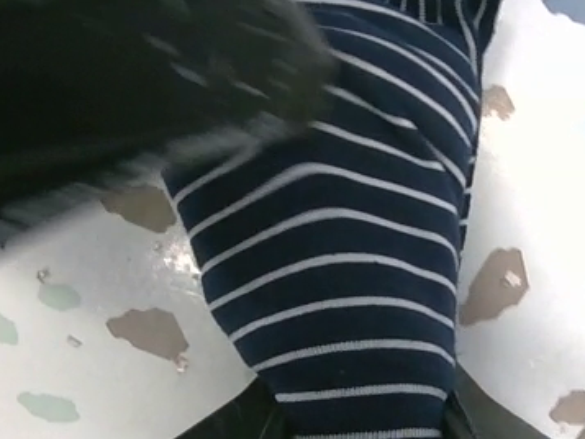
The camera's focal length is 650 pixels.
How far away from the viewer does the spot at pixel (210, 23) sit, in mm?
approximately 81 millimeters
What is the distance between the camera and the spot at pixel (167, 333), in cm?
approximately 16.2 centimeters
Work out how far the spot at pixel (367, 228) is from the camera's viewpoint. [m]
approximately 0.103 meters
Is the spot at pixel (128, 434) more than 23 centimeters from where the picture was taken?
no
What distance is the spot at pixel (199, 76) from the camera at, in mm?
approximately 81 millimeters
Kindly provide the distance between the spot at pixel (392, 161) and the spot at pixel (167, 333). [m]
approximately 0.084 meters
